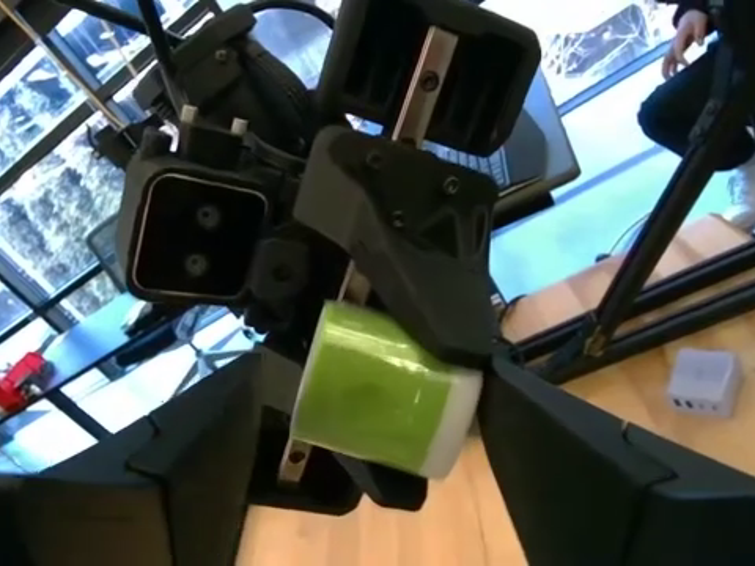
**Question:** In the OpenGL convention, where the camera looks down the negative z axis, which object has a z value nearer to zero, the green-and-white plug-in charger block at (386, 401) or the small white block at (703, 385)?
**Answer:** the green-and-white plug-in charger block

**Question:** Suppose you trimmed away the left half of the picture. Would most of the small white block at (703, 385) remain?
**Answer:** yes

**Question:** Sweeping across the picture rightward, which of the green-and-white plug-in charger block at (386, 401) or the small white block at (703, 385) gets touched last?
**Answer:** the small white block

